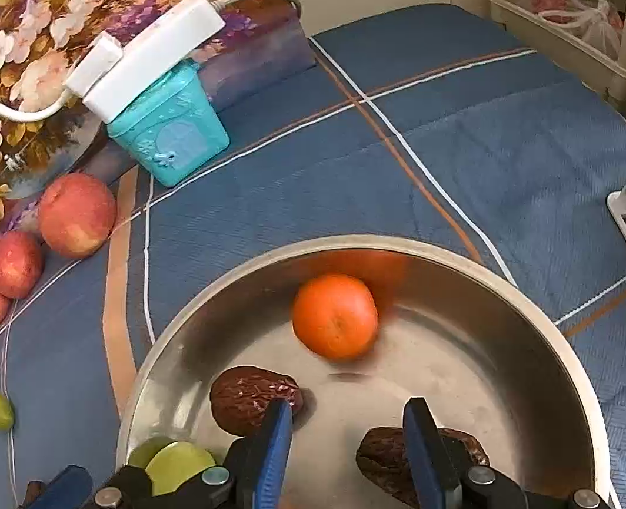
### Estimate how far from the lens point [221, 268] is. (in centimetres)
22.3 centimetres

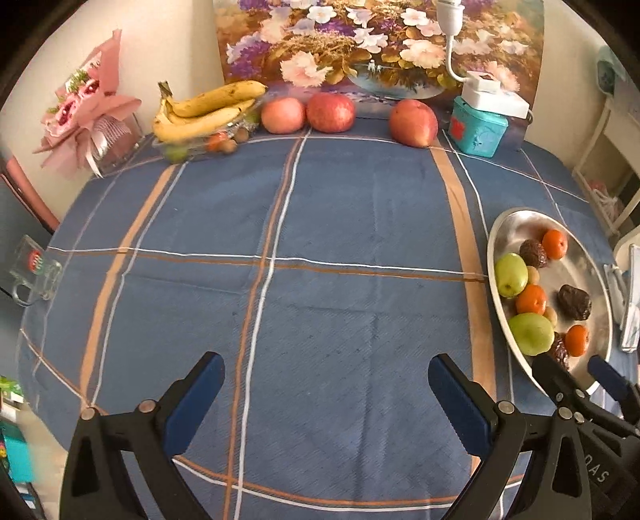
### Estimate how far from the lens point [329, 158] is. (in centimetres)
30.4 centimetres

